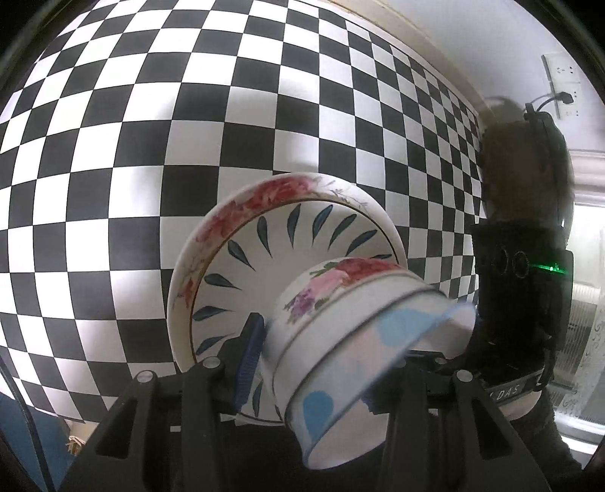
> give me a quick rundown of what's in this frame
A wrist-view shot looks down on a black-and-white checkered surface. The gripper's two dark fingers are at a tilted stack of cups or bowls, with a floral-rimmed plate behind it. A dark device with a green light and a wall outlet are off to the right.
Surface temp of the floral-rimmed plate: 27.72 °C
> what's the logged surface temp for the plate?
The plate's surface temp is logged as 27.72 °C.
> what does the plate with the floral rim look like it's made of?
Ceramic, or something similar
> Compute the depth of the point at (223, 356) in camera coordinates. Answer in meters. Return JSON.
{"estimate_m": 0.084}
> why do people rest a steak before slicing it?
Resting lets the juices settle back into the meat so less runs out when it's cut.
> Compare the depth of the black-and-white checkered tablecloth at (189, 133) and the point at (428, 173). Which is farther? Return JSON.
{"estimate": "point at (428, 173)"}
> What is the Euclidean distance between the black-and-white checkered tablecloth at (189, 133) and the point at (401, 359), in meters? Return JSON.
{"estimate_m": 0.190}
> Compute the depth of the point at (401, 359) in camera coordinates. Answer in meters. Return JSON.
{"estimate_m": 0.076}
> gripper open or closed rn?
Partly open, around the stacked cups
